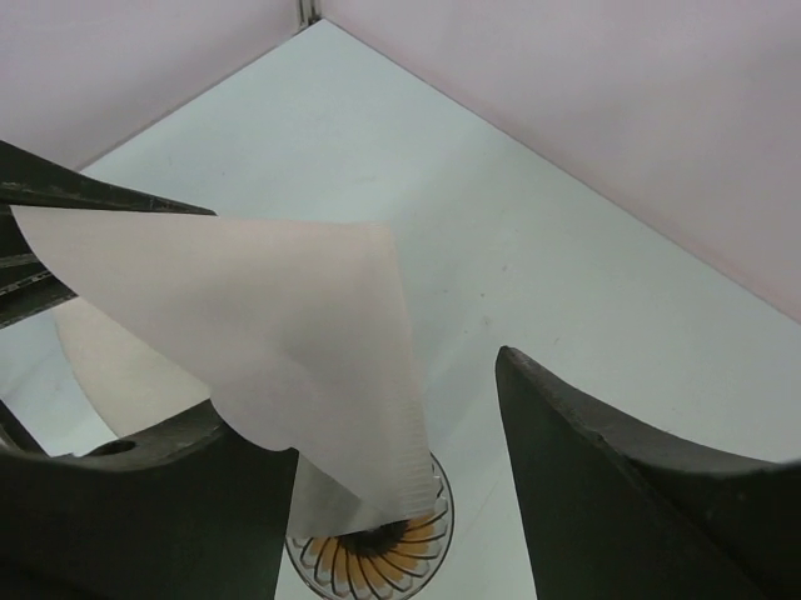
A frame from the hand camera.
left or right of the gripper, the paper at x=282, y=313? left
